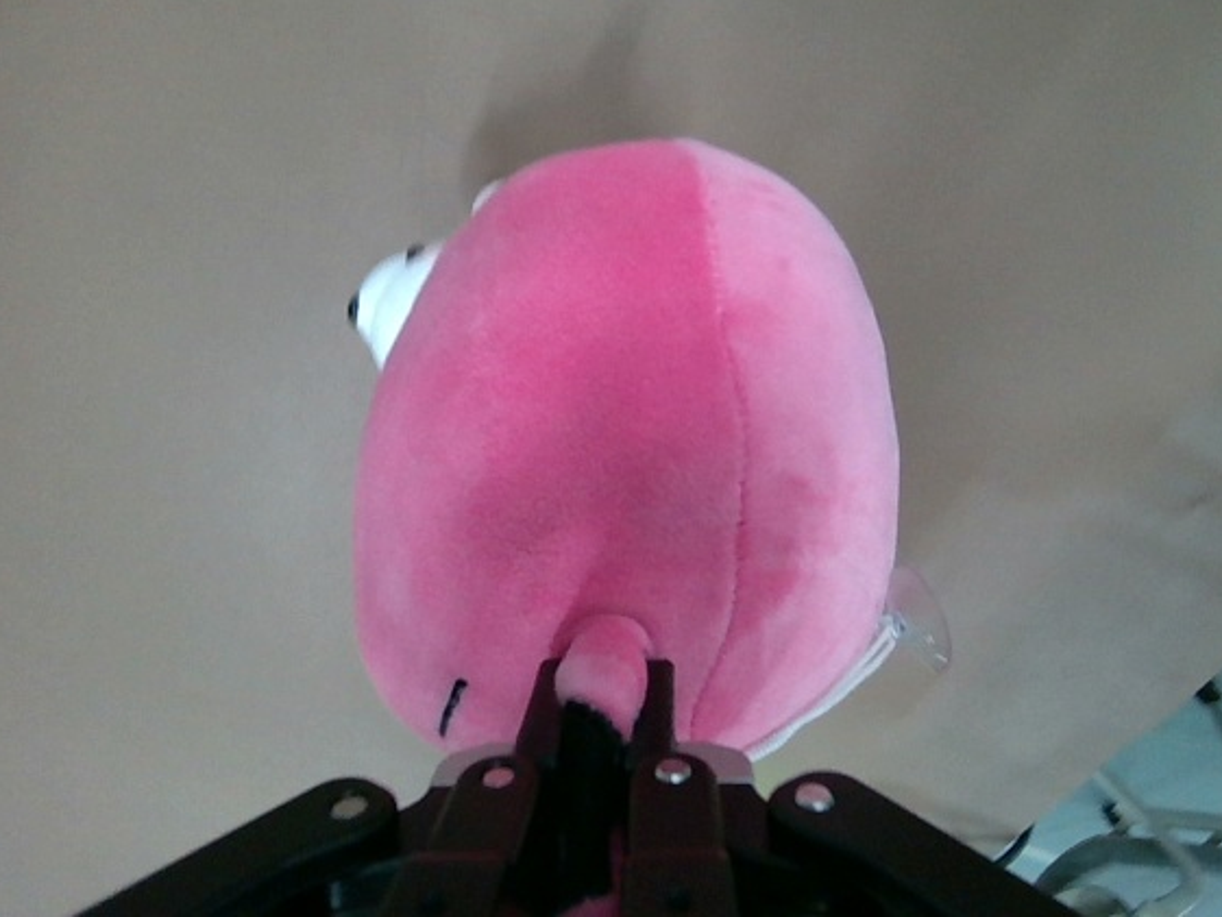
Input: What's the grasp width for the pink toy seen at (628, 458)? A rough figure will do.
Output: 12 cm
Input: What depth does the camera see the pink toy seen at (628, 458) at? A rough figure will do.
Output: 16 cm
